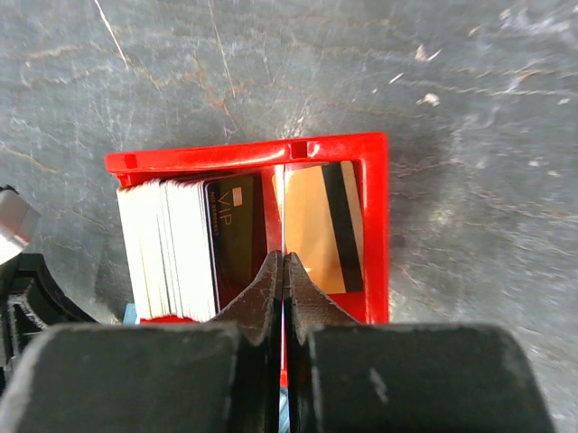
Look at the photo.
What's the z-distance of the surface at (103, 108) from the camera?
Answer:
27.3 centimeters
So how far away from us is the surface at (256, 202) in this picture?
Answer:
23.3 centimeters
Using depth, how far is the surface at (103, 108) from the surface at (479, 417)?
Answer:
30.8 centimeters
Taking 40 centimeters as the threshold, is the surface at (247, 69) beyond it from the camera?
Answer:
No
